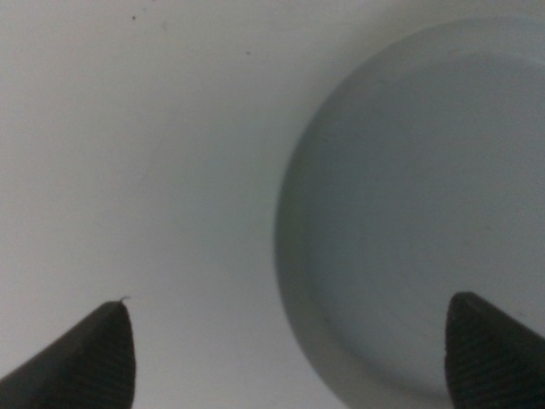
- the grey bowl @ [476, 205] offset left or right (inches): 3.5 right
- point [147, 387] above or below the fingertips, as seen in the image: below
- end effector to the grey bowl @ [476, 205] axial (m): 0.116
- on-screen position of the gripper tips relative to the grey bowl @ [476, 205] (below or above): below
